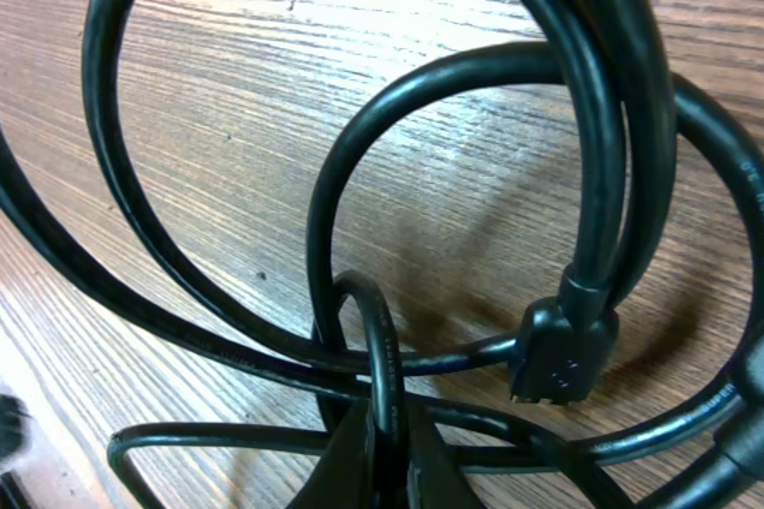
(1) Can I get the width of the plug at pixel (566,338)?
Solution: 1.6cm.
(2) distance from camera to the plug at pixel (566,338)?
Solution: 8.0cm.
